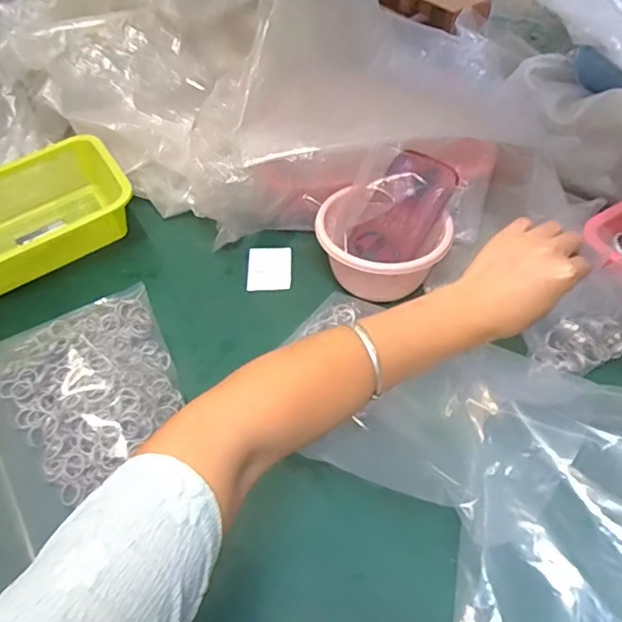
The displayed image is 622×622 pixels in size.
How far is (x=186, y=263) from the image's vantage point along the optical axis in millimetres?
688

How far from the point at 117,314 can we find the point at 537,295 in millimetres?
439

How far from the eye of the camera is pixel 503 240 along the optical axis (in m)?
0.440

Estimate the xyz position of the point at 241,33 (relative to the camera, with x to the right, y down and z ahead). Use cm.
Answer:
(-9.4, -37.7, 68.6)

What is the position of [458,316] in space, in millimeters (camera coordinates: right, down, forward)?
(110, 2, 413)

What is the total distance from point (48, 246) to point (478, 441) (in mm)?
529

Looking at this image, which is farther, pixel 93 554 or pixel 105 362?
pixel 105 362

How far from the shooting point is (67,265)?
0.675 metres

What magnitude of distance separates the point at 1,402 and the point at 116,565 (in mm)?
402

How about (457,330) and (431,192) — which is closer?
(457,330)

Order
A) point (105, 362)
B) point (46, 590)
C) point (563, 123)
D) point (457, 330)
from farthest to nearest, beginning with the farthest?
point (563, 123)
point (105, 362)
point (457, 330)
point (46, 590)

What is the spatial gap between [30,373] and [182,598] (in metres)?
0.404

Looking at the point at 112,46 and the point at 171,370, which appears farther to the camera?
the point at 112,46

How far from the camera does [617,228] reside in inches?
24.43

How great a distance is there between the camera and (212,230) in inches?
27.81

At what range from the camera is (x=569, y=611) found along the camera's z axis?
0.430 metres

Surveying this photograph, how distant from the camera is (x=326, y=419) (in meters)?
0.353

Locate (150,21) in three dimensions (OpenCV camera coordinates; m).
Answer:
(-0.233, -0.421, 0.723)

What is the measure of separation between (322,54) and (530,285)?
0.421m

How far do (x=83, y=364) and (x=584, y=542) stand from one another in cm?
47.7

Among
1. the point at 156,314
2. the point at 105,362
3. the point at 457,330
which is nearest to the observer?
the point at 457,330

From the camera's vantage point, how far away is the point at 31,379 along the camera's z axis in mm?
566

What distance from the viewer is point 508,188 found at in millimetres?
697
